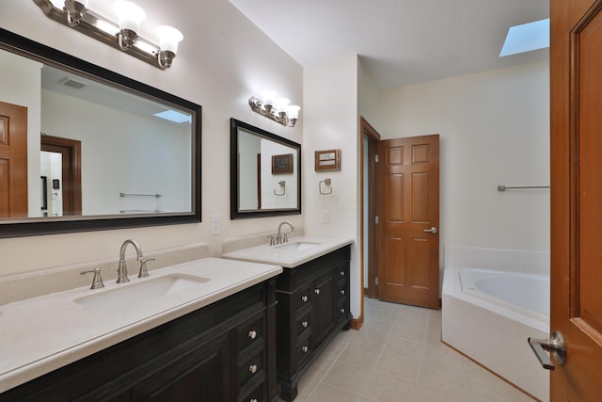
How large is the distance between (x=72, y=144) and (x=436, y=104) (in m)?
3.52

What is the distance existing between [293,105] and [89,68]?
1.67 metres

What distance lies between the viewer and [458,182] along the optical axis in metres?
3.27

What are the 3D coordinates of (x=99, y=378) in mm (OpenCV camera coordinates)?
(-569, 501, 790)

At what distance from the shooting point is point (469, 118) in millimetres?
3223

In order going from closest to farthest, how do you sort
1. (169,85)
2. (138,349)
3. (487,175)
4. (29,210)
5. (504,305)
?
(138,349) → (29,210) → (169,85) → (504,305) → (487,175)

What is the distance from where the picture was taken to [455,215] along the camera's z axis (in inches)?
129

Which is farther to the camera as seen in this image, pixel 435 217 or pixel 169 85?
pixel 435 217

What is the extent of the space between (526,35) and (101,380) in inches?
152

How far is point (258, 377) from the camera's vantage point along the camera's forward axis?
143cm

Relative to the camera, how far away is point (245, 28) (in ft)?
7.09

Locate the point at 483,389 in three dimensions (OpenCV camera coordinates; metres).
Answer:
(1.20, 1.23, 1.84)

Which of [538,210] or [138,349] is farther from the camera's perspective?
[538,210]

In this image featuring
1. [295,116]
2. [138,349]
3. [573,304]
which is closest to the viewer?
[573,304]

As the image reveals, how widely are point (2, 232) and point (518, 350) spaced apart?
2803 millimetres

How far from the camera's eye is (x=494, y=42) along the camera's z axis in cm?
254

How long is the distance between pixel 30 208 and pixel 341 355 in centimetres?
216

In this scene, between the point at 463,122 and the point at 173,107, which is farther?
the point at 463,122

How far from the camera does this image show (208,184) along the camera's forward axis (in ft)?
6.00

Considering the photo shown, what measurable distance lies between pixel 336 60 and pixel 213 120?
157 centimetres

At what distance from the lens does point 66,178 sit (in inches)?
45.8

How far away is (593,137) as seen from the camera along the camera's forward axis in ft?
1.86

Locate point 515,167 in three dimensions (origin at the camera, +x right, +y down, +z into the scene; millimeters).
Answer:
(2323, -366, 3029)
